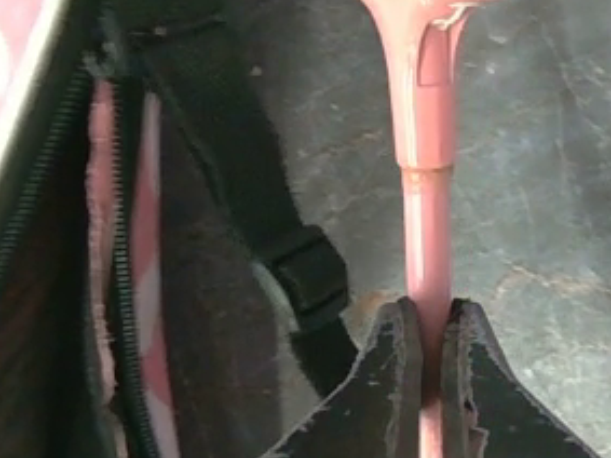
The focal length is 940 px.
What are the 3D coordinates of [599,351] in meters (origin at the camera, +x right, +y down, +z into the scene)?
(0.081, 0.034, 0.249)

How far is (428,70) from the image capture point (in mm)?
126

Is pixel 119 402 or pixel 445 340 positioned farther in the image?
pixel 119 402

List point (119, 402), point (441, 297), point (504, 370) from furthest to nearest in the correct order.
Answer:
1. point (119, 402)
2. point (441, 297)
3. point (504, 370)

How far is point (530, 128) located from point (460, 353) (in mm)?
158

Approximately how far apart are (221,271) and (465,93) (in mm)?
108

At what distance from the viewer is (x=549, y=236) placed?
25.7 cm

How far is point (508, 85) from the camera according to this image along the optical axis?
0.867 feet

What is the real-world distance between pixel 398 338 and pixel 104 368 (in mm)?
149

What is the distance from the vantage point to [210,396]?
0.331 meters

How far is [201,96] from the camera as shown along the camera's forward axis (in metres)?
0.217

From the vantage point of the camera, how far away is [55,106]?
221mm

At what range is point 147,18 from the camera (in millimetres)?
216

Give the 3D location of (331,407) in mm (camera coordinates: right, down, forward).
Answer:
(3, 19, 100)

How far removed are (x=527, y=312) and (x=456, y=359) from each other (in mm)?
153

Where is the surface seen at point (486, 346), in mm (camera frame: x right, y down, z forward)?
(24, 15, 119)

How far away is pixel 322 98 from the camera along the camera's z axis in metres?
0.303

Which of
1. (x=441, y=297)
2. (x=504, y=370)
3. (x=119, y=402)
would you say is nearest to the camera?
(x=504, y=370)

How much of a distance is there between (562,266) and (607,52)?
0.061m

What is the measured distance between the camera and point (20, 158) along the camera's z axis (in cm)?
22.1

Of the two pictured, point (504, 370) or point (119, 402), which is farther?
point (119, 402)

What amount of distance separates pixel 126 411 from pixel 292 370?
0.065m

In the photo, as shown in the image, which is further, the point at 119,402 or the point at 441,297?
the point at 119,402
